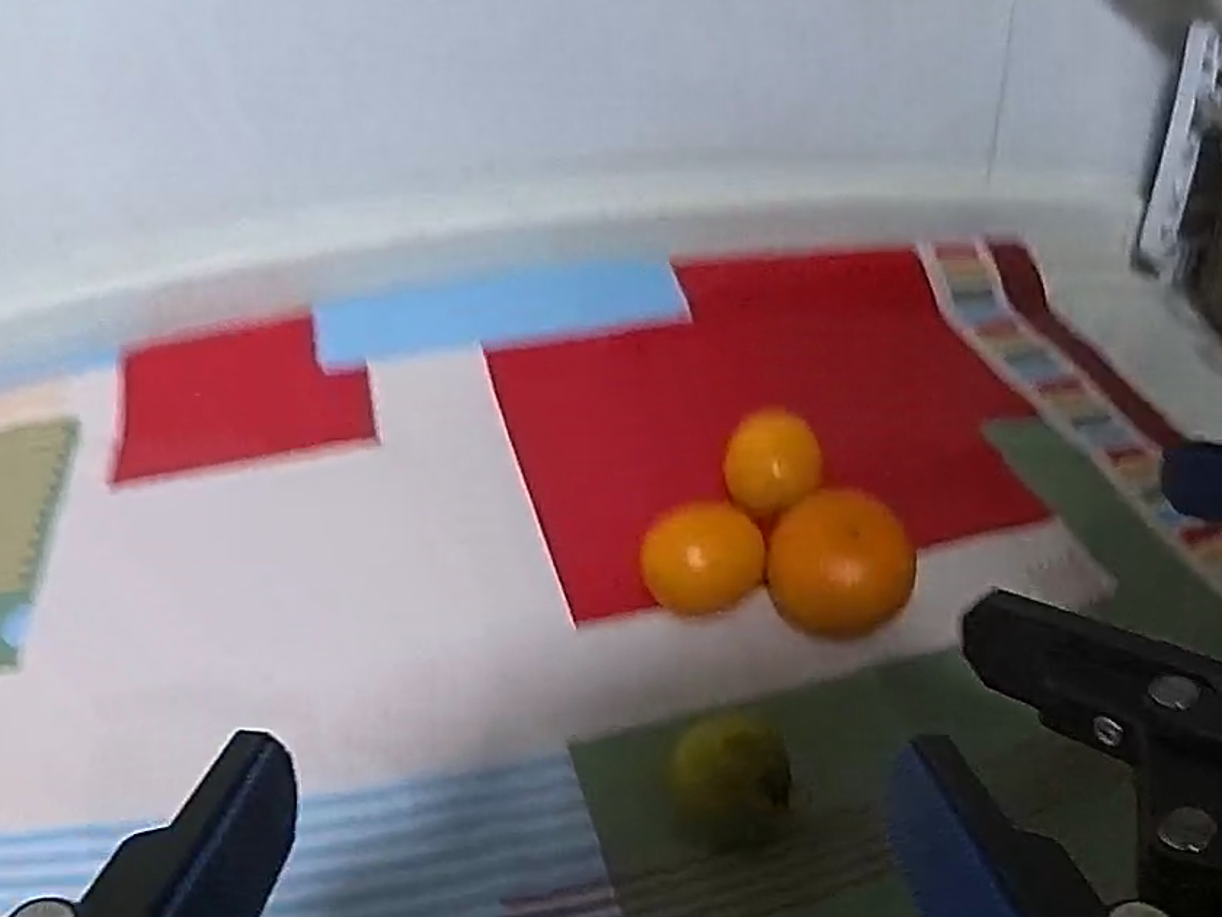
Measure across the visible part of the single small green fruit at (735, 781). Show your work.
Actual span ≈ 2.8 cm
Edges: (668, 792), (790, 772)
Span in pixels = √((790 − 668)² + (792 − 772)²) = 124 px
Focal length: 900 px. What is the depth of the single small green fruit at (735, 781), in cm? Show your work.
Distance = focal length × actual span ÷ span in pixels = 900 × 2.8 ÷ 124 = 20.3 cm
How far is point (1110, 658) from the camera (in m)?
0.12
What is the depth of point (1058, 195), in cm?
44.6
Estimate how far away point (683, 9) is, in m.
0.35
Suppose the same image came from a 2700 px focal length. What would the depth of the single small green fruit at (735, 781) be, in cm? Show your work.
Distance = focal length × actual span ÷ span in pixels = 2700 × 2.8 ÷ 124 = 61.0 cm
